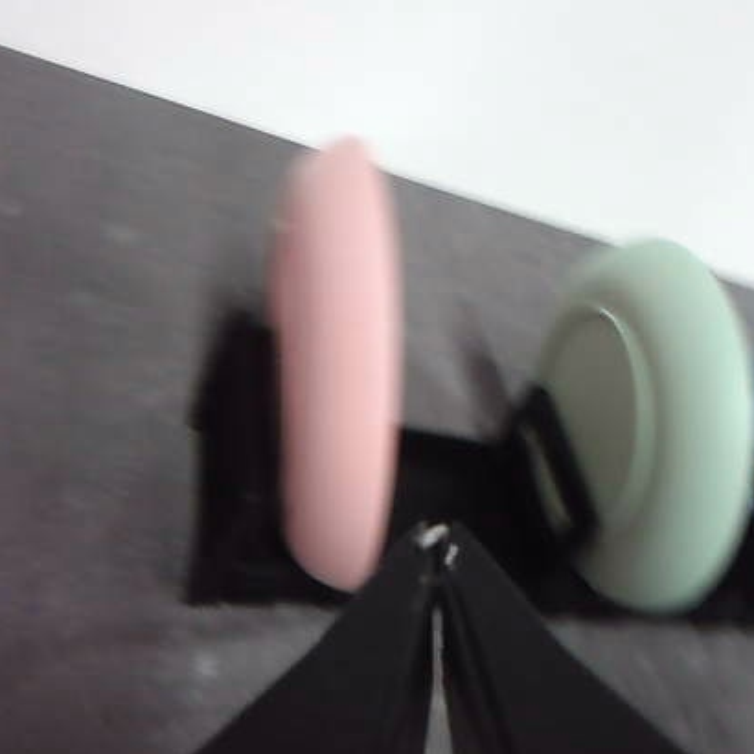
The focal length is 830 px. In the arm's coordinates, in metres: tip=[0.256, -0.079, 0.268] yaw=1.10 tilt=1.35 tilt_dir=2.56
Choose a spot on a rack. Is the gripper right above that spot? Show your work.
Rack: at (249, 499)
Going straight down, the gripper lands: below the picture
Offset right in the picture ≈ -0.008 m
Offset up in the picture ≈ 0.159 m
Picture right, in the arm's axes = (cos(yaw), sin(yaw)) = (cos(1.10), sin(1.10)) = (0.454, 0.891)
Picture up, in the arm's axes = (-sin(yaw), cos(yaw)) = (-0.891, 0.454)
Move = offset right × picture right + offset up × picture up = -0.008 × (0.454, 0.891) + 0.159 × (-0.891, 0.454) = (-0.145, 0.065) m
New position = tip + move = (0.256, -0.079) + (-0.145, 0.065) = (0.111, -0.014) m
Length of the move = √((-0.145)² + 0.065²) = 0.159 m
Lined up (within 0.02 m)? 0.159 ≥ 0.02, so no
